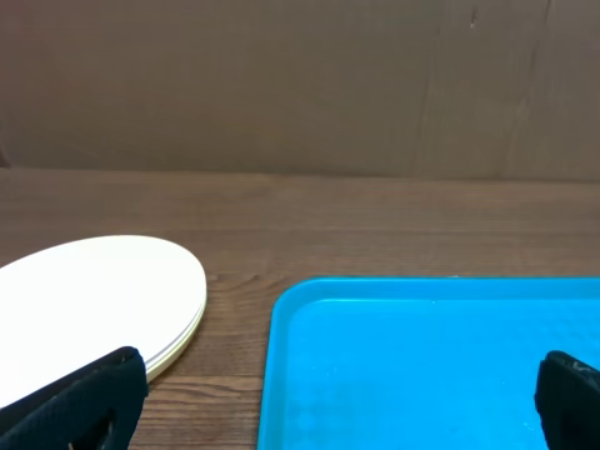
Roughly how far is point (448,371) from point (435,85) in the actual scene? ~0.399 m
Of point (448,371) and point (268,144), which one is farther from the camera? Point (268,144)
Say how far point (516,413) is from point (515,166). ~0.449 m
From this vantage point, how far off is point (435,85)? ~0.542 m
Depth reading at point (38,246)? ~0.450 m
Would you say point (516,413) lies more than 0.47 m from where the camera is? No
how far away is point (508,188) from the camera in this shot ~0.584 m
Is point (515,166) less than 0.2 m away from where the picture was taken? No
